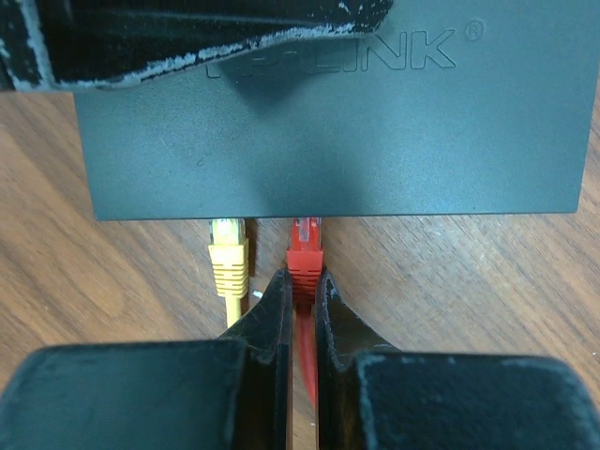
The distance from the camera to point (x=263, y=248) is 5.9 in.
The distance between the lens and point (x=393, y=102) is 4.2 in.
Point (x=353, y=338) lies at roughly 3.1 in from the camera.
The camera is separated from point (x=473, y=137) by 4.2 in.
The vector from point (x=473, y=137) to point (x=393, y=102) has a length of 1.0 in.
